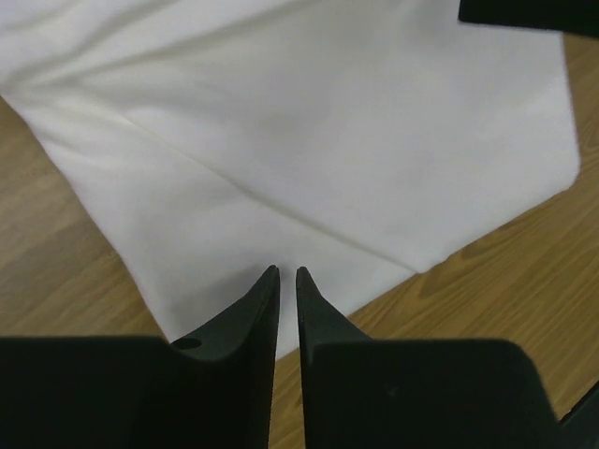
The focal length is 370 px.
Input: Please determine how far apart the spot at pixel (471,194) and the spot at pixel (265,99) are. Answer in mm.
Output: Roughly 116 millimeters in a straight line.
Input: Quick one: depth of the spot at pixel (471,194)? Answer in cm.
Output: 18.9 centimeters or so.
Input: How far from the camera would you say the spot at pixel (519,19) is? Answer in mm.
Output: The spot at pixel (519,19) sits about 103 millimeters away.
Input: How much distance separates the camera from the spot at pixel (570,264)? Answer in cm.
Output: Somewhere near 25.5 centimeters.
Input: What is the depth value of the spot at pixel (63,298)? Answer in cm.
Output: The depth is 14.6 centimeters.
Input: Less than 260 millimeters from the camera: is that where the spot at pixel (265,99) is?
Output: Yes.
